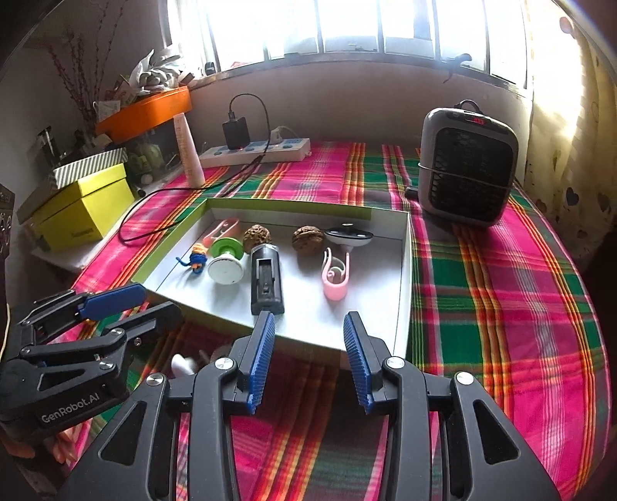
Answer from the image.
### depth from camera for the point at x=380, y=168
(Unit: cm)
Around 37.3 centimeters.

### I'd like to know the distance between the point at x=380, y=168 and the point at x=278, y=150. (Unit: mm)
192 millimeters or so.

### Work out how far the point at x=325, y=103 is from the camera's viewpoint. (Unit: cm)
About 47.4 centimeters from the camera.

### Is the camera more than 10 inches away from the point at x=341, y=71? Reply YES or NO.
YES

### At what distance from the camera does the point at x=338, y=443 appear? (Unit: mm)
It's roughly 114 millimeters from the lens.

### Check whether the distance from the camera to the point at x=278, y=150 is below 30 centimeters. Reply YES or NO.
NO

